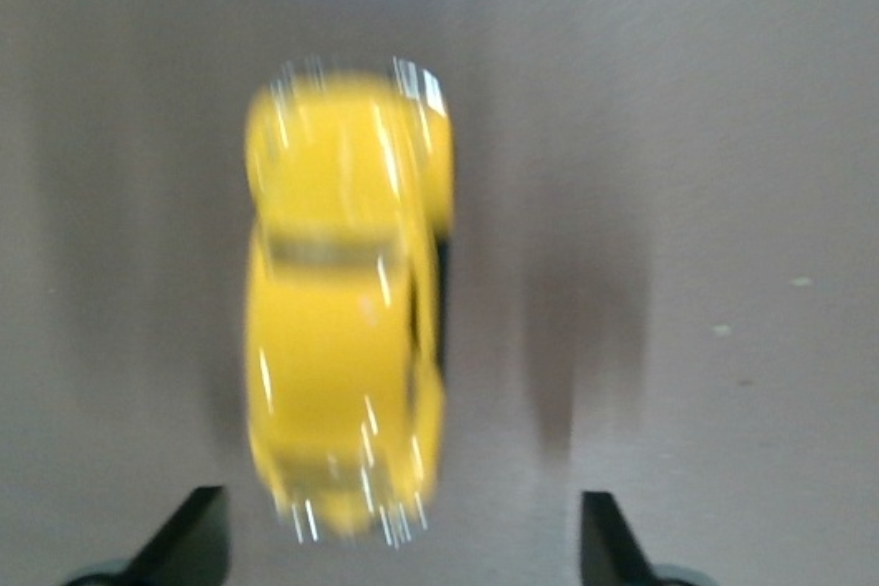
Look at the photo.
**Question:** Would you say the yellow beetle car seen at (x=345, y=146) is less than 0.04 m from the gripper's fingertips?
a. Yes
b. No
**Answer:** b. No

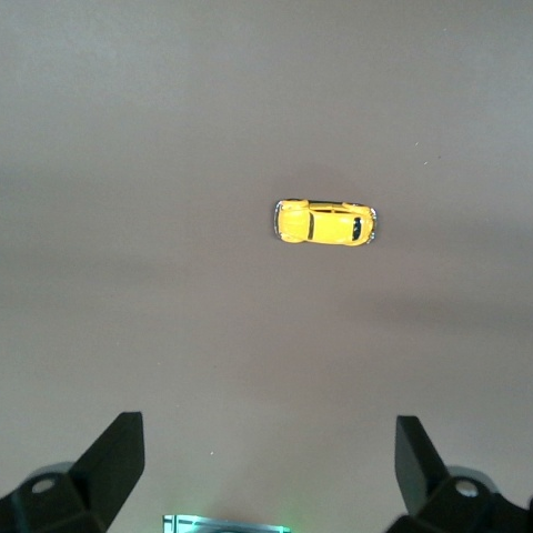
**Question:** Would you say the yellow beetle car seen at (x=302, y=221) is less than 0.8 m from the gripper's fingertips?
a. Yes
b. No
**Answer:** a. Yes

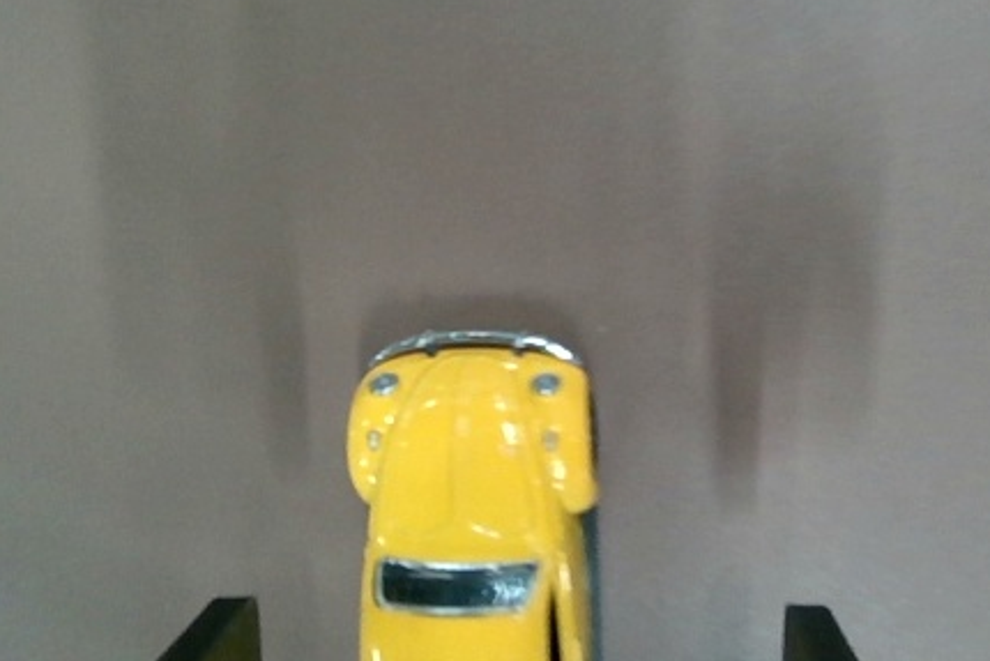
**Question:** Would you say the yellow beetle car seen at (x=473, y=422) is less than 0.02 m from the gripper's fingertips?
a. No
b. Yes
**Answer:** a. No

